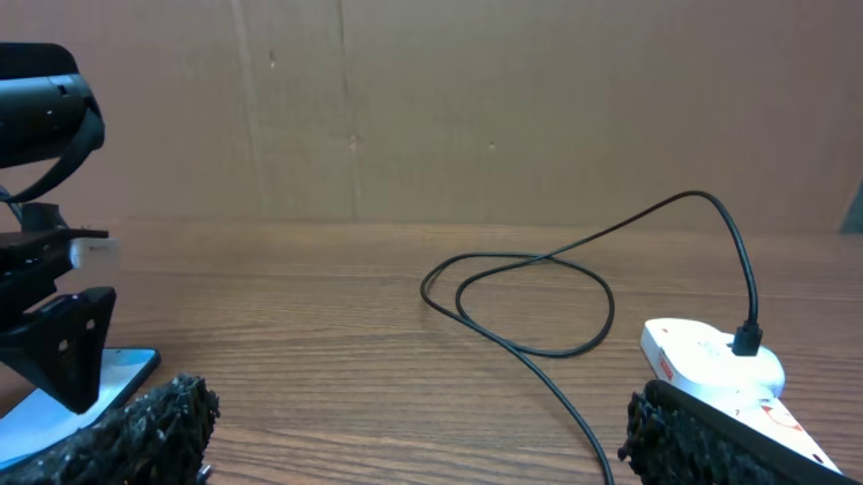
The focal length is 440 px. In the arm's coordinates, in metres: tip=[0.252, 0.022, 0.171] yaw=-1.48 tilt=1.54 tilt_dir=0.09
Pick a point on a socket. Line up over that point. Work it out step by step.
Socket: at (701, 353)
Spot straight below the gripper: below the image
Gap right in the image ≈ 0.183 m
Gap up in the image ≈ 0.162 m
Image right, in the arm's axes = (cos(yaw), sin(yaw)) = (cos(-1.48), sin(-1.48)) = (0.091, -0.996)
Image up, in the arm's axes = (-sin(yaw), cos(yaw)) = (0.996, 0.091)
Move = gap right × image right + gap up × image up = 0.183 × (0.091, -0.996) + 0.162 × (0.996, 0.091) = (0.178, -0.168) m
Target = tip + move = (0.252, 0.022) + (0.178, -0.168) = (0.430, -0.146) m
Length of the move = √(0.178² + (-0.168)²) = 0.245 m
Lined up to begin with (within 0.02 m)? 0.245 ≥ 0.02, so no
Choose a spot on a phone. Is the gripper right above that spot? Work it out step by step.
Phone: at (123, 371)
Spot straight below the gripper: below the image
Gap right in the image ≈ -0.255 m
Gap up in the image ≈ 0.200 m
Image right, in the arm's axes = (cos(yaw), sin(yaw)) = (cos(-1.48), sin(-1.48)) = (0.091, -0.996)
Image up, in the arm's axes = (-sin(yaw), cos(yaw)) = (0.996, 0.091)
Move = gap right × image right + gap up × image up = -0.255 × (0.091, -0.996) + 0.200 × (0.996, 0.091) = (0.176, 0.272) m
Target = tip + move = (0.252, 0.022) + (0.176, 0.272) = (0.428, 0.294) m
Length of the move = √(0.176² + 0.272²) = 0.324 m
Lined up (within 0.02 m)? 0.324 ≥ 0.02, so no
